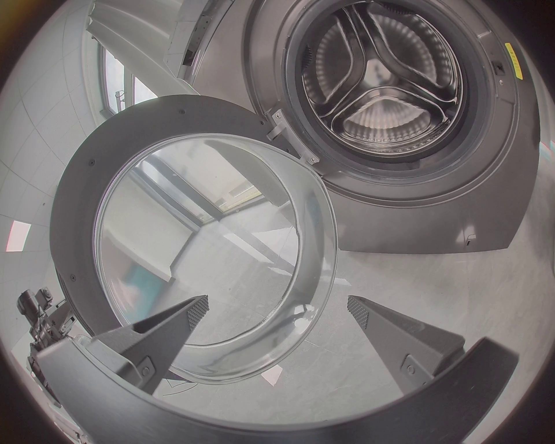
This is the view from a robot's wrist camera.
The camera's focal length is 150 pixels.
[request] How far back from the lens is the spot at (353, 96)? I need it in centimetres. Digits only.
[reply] 35.2
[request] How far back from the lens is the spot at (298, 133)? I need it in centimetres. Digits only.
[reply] 25.5
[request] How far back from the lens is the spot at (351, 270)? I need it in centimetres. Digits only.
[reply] 50.6
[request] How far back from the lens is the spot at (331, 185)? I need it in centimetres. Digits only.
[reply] 33.0
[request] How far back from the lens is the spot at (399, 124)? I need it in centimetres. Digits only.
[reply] 33.6
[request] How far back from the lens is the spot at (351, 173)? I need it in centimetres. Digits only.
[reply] 26.9
